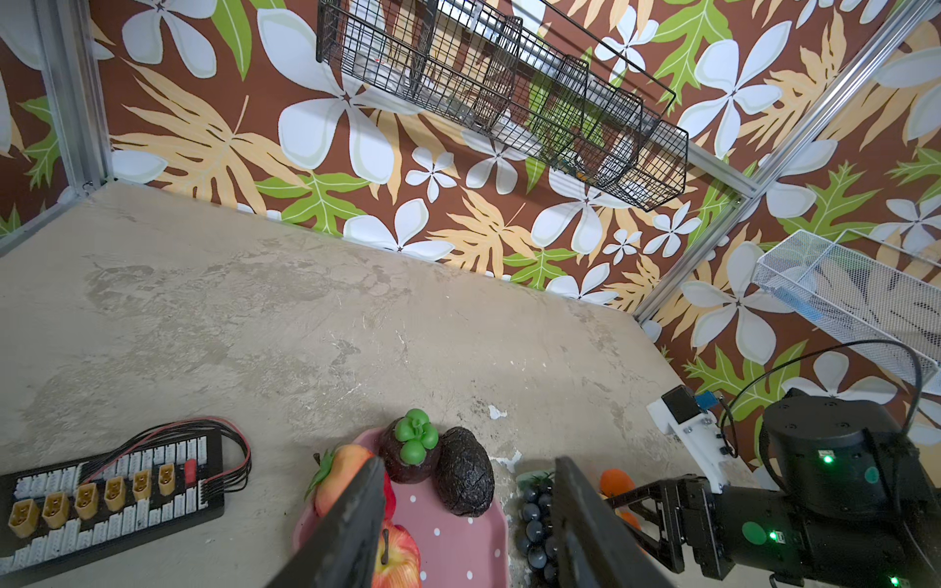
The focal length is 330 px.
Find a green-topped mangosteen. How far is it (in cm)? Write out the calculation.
Position in the image: (409, 450)
Endpoints: (393, 422), (428, 476)
Size in the image = √((428 − 393)² + (476 − 422)²) = 64 px
True size ≈ 5.9 cm
Depth = focal length × true size ÷ size in the image = 330 × 5.9 ÷ 64 = 30.4 cm
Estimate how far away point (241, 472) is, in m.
0.28
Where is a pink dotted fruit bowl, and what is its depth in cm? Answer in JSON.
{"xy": [462, 544], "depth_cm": 32.1}
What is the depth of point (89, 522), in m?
0.23
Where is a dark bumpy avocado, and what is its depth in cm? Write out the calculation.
Position in the image: (465, 470)
Endpoints: (434, 471), (492, 471)
Size in the image = 492 − 434 = 58 px
True size ≈ 5.7 cm
Depth = focal length × true size ÷ size in the image = 330 × 5.7 ÷ 58 = 32.4 cm
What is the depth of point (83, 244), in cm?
39.2
